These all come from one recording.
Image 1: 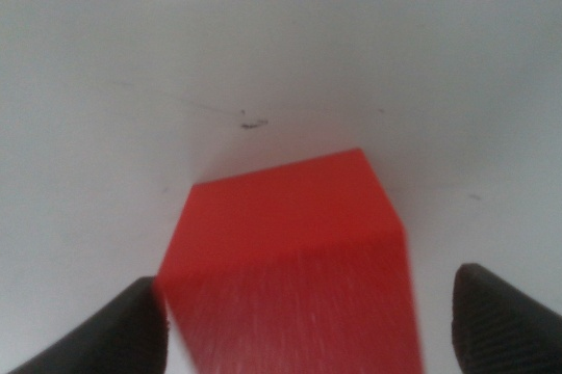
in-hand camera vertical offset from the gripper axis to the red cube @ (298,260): 2.1 centimeters up
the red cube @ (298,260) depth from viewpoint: 9.6 centimeters
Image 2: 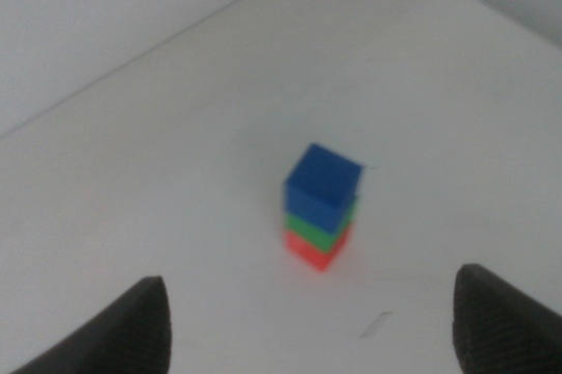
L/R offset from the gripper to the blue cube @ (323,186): 1.7 centimeters to the right
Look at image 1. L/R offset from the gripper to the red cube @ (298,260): 0.5 centimeters to the left
